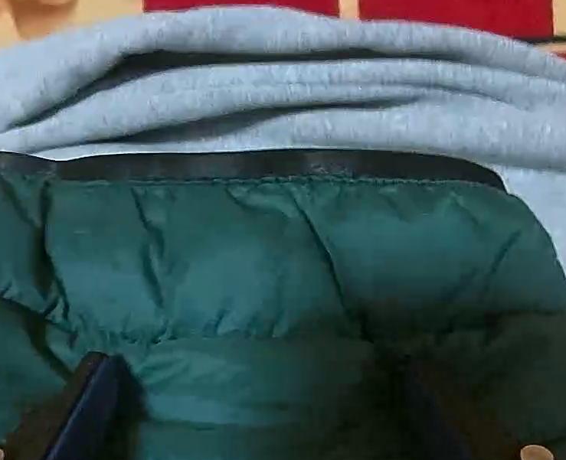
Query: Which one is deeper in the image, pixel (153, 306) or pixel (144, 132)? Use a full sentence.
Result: When pixel (144, 132) and pixel (153, 306) are compared by camera distance, the farther is pixel (144, 132).
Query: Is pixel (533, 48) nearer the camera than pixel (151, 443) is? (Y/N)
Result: N
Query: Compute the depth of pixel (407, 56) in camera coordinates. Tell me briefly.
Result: Along the camera's viewing axis, pixel (407, 56) is 25.8 centimetres out.
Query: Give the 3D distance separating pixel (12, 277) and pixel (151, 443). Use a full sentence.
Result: A straight line from pixel (12, 277) to pixel (151, 443) would be 6.4 centimetres long.
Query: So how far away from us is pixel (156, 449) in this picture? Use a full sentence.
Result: In this image, the depth of pixel (156, 449) is roughly 9.6 centimetres.
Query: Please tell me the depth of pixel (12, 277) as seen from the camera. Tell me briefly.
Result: By my estimate, pixel (12, 277) is 12.0 centimetres from the camera.
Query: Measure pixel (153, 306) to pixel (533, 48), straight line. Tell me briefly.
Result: Straight-line distance, pixel (153, 306) to pixel (533, 48): 26.3 centimetres.
